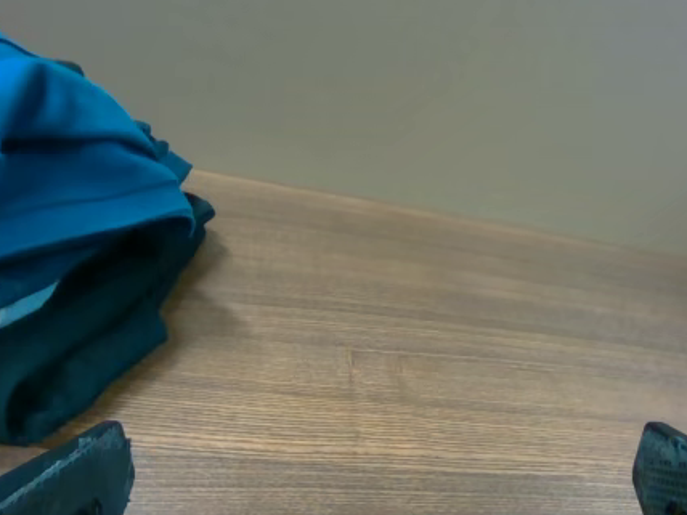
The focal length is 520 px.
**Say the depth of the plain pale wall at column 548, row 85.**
0.57 m

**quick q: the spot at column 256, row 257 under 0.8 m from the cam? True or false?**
True

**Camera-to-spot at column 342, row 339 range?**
0.40 m

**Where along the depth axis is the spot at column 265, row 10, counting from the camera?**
0.52 m

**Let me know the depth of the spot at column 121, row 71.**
0.55 m

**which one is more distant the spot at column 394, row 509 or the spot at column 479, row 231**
The spot at column 479, row 231

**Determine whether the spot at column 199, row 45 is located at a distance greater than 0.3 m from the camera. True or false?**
True

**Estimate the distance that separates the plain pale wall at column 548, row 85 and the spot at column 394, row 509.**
0.48 m

